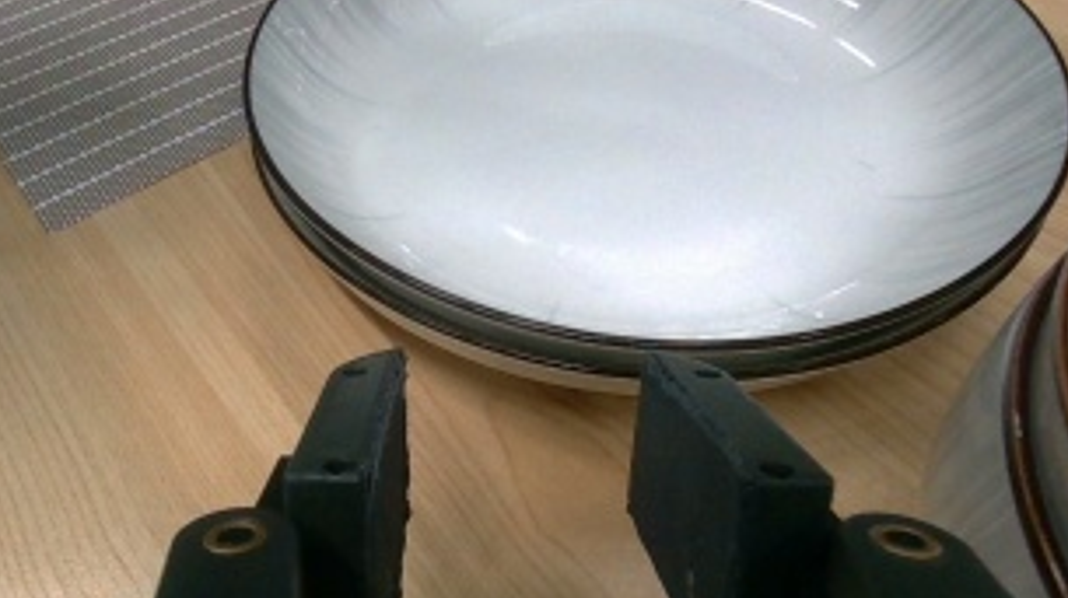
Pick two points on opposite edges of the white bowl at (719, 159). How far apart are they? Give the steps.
Real span ≈ 15.2 cm
Edge pixels: (264, 169), (1062, 169)
Apparent span = 1062 - 264 = 798 px
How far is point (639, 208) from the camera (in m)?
0.182
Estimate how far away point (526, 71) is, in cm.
21.3
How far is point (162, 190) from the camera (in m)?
0.210
